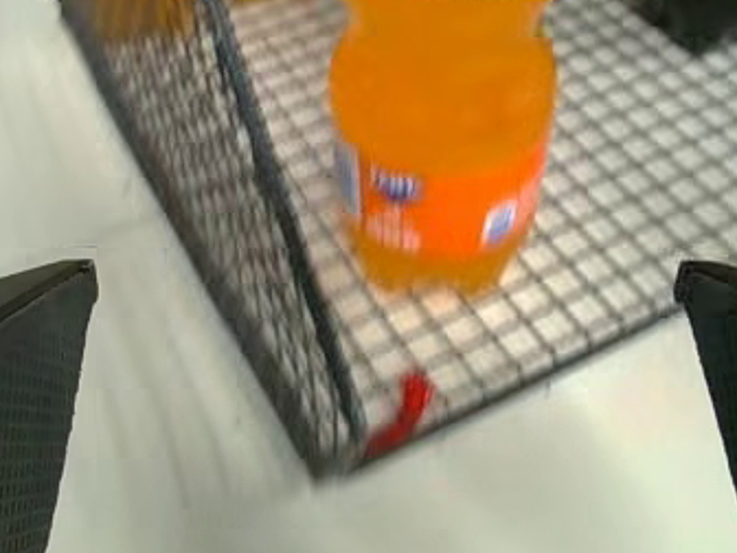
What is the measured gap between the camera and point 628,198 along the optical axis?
0.310 meters

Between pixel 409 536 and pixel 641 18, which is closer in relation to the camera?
pixel 409 536

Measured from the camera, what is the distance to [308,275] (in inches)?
6.78

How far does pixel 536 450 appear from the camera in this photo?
252mm

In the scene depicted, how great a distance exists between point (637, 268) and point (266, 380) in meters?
0.126

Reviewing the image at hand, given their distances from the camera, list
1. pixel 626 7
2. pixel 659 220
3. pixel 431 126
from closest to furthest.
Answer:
pixel 431 126, pixel 659 220, pixel 626 7

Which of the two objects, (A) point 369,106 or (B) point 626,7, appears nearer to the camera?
(A) point 369,106

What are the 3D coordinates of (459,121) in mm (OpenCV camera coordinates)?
(23, -39, 219)

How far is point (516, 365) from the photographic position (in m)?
0.268

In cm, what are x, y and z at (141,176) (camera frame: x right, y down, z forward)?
(-8.5, -3.7, 31.9)

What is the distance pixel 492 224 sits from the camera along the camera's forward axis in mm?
250

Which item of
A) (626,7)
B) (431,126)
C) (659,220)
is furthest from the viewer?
(626,7)

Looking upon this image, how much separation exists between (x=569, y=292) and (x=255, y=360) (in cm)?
10.3

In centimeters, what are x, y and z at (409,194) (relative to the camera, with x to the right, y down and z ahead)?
(1.1, -2.3, 23.8)

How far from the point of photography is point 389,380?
0.869 feet

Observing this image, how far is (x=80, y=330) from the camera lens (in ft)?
0.328

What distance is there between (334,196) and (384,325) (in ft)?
0.192

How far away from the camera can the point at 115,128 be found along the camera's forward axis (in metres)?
0.335

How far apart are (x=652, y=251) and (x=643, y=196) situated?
0.083ft

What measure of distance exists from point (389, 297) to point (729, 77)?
0.578ft

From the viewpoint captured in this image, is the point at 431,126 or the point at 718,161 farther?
the point at 718,161

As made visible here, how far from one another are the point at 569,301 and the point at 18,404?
0.225 m

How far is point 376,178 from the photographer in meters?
0.239
